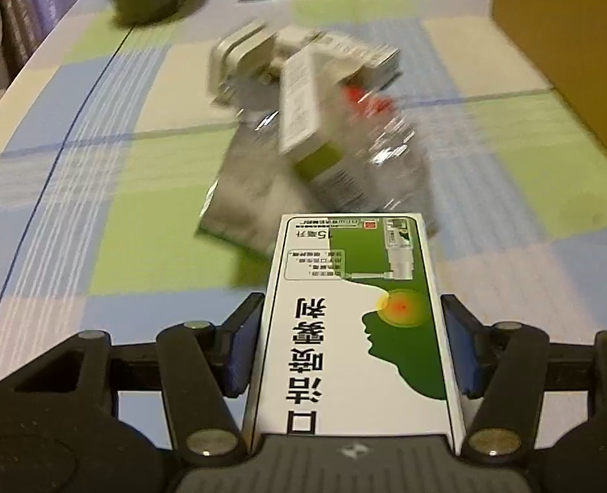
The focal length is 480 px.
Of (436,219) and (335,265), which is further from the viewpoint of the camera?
(436,219)

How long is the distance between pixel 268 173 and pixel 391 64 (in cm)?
20.4

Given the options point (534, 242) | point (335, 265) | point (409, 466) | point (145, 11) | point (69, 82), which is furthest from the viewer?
point (145, 11)

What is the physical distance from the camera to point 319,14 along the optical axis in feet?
1.728

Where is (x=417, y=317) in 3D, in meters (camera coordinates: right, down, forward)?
(0.029, 0.019, 0.121)

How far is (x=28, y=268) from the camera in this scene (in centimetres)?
30.1

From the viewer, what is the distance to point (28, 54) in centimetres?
140.4

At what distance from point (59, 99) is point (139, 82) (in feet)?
0.309

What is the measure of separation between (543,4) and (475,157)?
181 millimetres

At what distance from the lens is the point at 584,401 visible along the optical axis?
203 mm

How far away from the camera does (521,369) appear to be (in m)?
0.080

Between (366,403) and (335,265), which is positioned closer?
(366,403)

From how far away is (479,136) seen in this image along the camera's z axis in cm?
35.3

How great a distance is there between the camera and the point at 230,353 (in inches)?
4.05

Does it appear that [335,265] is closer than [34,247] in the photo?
Yes

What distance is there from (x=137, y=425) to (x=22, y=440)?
0.181 meters

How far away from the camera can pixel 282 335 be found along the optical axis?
11.9 centimetres

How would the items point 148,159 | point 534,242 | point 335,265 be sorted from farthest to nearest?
point 148,159
point 534,242
point 335,265

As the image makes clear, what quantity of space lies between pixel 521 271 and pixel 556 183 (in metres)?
0.092

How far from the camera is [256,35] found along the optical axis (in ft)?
1.241

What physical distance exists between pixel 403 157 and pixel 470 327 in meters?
0.179

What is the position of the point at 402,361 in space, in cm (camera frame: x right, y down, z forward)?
(2.3, 2.7, 11.0)

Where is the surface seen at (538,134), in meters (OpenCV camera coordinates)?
(0.189, -0.088, 0.349)
